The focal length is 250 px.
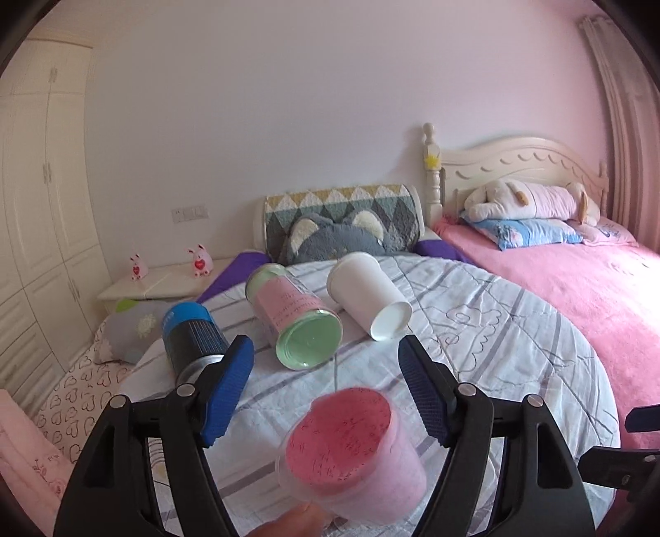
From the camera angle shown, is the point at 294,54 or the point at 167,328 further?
the point at 294,54

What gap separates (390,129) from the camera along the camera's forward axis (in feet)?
3.466

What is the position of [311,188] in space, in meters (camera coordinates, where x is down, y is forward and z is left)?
(-0.403, 1.189, 0.065)

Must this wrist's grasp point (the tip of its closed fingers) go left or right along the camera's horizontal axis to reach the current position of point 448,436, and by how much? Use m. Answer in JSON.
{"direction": "right", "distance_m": 0.035}

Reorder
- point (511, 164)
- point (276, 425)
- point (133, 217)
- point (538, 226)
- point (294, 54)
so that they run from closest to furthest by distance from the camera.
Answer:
point (276, 425) < point (538, 226) < point (294, 54) < point (511, 164) < point (133, 217)

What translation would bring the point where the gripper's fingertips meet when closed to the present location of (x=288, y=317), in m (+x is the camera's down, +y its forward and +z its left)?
(0.004, 0.083, 0.030)

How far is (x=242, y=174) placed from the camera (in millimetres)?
1173

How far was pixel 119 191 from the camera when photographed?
120.7 cm

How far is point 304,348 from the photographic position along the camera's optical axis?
0.221 meters

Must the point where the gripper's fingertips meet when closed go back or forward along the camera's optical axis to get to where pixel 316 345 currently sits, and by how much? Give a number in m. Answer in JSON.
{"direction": "forward", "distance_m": 0.096}

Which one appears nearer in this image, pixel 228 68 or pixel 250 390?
pixel 250 390

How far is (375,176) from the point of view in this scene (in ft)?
3.769

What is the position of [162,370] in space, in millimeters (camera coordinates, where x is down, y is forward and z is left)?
(108, 223, 178)

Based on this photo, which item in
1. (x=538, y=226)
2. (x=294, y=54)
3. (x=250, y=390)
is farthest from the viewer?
(x=294, y=54)

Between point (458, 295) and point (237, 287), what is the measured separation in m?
0.343

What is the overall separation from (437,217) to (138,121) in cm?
181.4

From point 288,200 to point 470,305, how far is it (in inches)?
37.17

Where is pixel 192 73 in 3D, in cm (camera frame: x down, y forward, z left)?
(-108.8, 93.5, 72.4)

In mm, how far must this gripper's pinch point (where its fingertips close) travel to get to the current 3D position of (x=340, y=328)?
103

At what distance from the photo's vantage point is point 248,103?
102.9 centimetres

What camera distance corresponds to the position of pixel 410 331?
0.260m

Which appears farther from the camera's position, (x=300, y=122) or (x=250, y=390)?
(x=300, y=122)

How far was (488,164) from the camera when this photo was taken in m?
1.033

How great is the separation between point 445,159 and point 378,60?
60.7cm

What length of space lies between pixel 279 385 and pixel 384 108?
124.2 cm

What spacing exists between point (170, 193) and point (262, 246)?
720mm

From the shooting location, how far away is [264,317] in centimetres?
23.7
